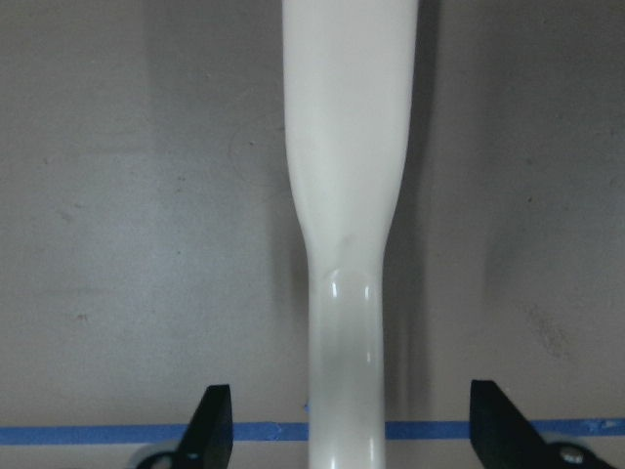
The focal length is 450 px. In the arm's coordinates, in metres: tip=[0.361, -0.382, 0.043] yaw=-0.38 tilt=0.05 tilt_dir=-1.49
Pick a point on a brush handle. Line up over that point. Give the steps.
Brush handle: pixel (348, 48)
Where the gripper would land: (347, 398)
Offset right in the picture ≈ -0.001 m
Offset up in the picture ≈ 0.113 m
Picture right, in the arm's axes = (cos(yaw), sin(yaw)) = (cos(-0.38), sin(-0.38)) = (0.929, -0.371)
Picture up, in the arm's axes = (-sin(yaw), cos(yaw)) = (0.371, 0.929)
Move = offset right · picture right + offset up · picture up = -0.001 · (0.929, -0.371) + 0.113 · (0.371, 0.929) = (0.041, 0.105) m
Goal = tip + move = (0.361, -0.382) + (0.041, 0.105) = (0.402, -0.277) m
Length of the move = √(0.041² + 0.105²) = 0.113 m
Lined up already (within 0.02 m)? 0.113 ≥ 0.02, so no
